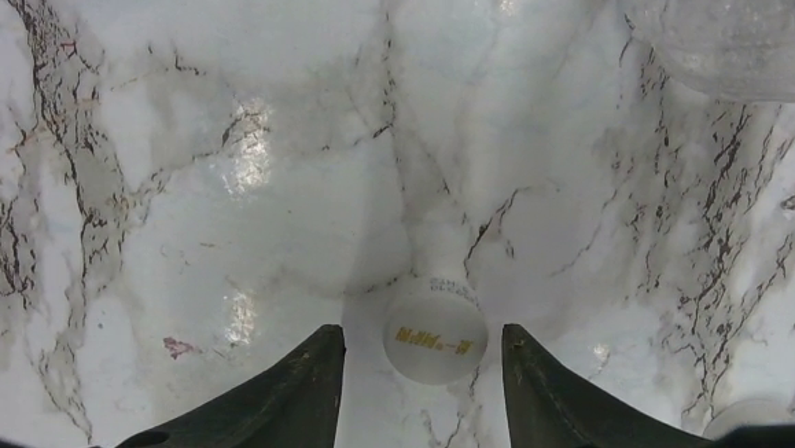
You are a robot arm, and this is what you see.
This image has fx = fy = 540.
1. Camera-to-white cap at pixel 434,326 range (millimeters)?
roughly 149 millimeters
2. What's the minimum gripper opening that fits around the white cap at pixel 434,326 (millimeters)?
roughly 29 millimeters
